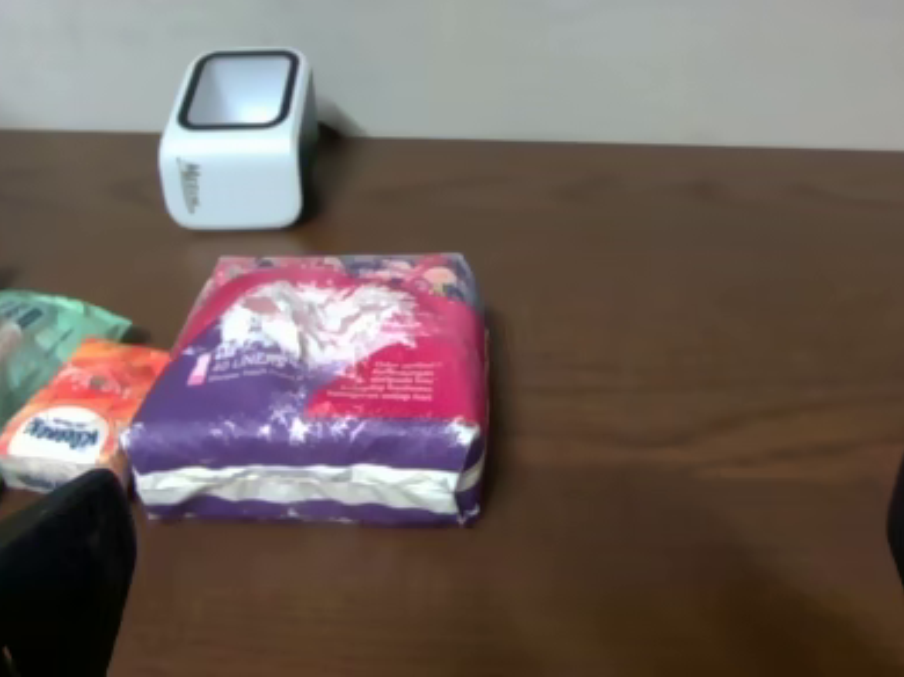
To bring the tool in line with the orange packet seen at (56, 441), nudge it left.
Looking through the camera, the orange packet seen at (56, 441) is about 28.6 centimeters away.
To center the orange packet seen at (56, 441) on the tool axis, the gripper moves 16.9 centimeters to the left and 11.2 centimeters down.
